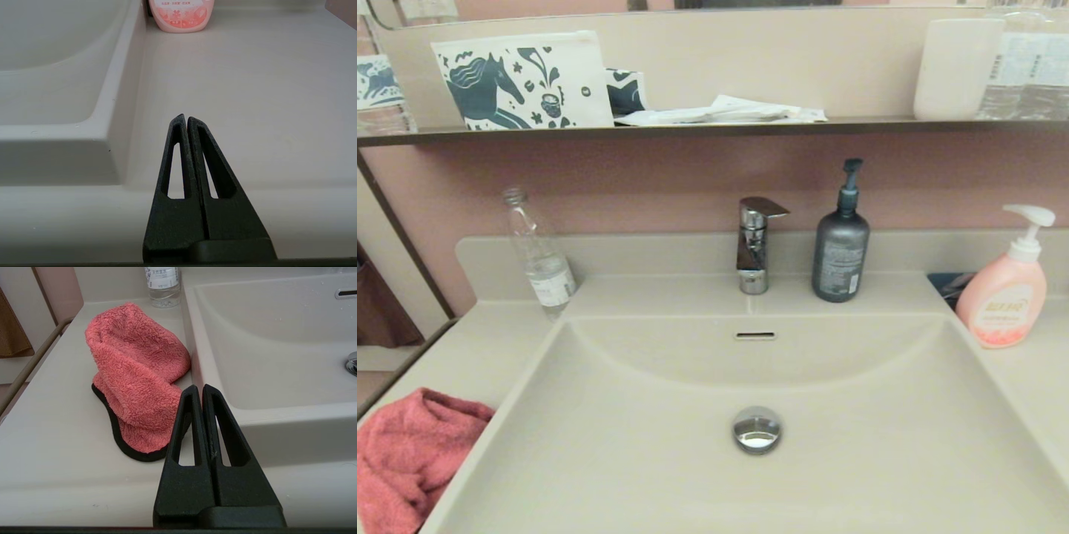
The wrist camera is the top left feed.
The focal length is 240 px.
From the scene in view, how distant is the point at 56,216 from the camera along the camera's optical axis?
6.97 inches

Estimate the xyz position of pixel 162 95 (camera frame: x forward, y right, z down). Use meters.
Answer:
(0.289, -0.020, -0.046)

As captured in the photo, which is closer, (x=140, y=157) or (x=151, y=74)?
(x=140, y=157)

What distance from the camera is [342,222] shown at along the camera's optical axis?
18.2 cm

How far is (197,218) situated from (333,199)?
0.168 metres

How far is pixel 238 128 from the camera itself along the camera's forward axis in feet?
0.832

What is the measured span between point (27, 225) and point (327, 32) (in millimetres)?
488

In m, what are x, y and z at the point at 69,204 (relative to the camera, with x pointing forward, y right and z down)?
(0.183, -0.085, 0.055)

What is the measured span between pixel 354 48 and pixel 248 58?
169mm

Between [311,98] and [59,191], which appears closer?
[59,191]

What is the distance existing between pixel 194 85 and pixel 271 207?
175 mm

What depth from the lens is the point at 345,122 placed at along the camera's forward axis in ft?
0.856

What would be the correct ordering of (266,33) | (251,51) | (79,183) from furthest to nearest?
(266,33) > (251,51) > (79,183)

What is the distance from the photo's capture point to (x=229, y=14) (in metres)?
0.452

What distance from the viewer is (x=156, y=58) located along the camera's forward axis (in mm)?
347

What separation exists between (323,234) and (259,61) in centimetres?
24.0

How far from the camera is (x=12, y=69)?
42.1 centimetres

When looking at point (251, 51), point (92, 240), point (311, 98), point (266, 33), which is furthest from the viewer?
point (266, 33)

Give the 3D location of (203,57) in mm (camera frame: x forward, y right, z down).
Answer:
(349, 36, -111)

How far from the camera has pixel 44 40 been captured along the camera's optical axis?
0.406 meters

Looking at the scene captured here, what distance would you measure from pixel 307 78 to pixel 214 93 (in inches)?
4.97

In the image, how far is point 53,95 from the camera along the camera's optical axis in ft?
1.176
